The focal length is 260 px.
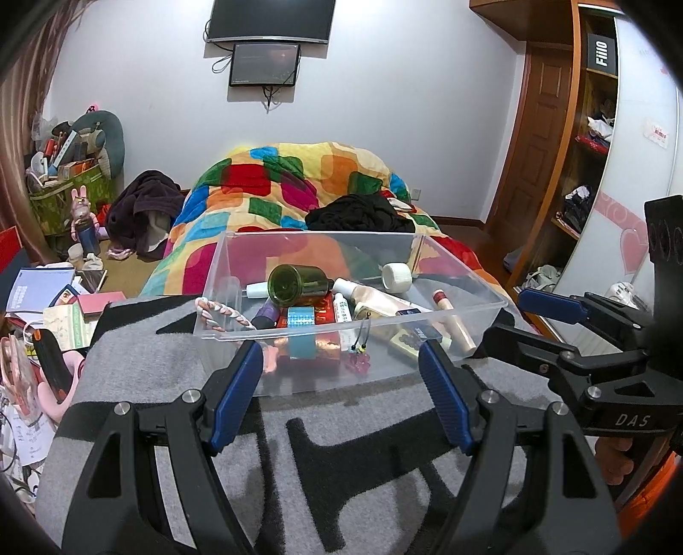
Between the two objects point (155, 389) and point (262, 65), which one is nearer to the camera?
point (155, 389)

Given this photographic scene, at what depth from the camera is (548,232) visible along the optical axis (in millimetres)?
1178

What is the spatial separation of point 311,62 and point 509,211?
78.93 inches

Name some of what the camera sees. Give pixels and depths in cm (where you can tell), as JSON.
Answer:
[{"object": "white tape roll", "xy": [397, 276], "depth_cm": 31.3}, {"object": "green bottle", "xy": [299, 285], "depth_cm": 23.4}, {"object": "clear plastic bin", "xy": [465, 314]}, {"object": "blue tape roll", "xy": [301, 318], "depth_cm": 17.3}, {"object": "patchwork quilt", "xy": [299, 179], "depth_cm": 83.2}]

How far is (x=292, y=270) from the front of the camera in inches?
9.32

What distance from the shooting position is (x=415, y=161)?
1867mm

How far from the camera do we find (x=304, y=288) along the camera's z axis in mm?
240

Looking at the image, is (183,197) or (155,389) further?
(183,197)

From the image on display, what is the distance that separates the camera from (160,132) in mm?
1185

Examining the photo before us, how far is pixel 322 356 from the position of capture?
6.58 inches

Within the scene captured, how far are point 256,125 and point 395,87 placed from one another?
0.977 meters

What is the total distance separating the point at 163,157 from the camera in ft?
4.245

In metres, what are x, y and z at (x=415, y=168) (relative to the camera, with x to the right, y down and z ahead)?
(0.582, -0.852, 1.908)

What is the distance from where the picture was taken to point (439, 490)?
12.5 centimetres

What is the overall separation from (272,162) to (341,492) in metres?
0.884

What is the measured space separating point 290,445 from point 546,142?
7.850ft

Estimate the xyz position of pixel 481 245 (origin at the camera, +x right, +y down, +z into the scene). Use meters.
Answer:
(1.215, -0.262, 2.052)

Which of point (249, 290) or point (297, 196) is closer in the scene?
point (249, 290)
